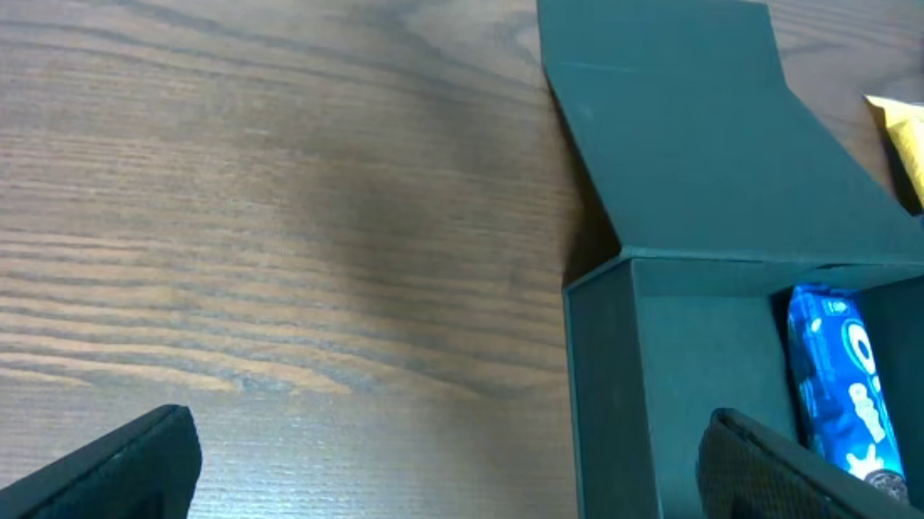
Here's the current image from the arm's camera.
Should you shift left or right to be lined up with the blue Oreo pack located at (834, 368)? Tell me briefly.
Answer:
Confirmed: right.
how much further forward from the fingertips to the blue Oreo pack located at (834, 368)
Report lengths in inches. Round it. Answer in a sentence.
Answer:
It's 7 inches.
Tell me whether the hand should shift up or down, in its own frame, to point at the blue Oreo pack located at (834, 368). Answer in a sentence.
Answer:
Move the gripper down.
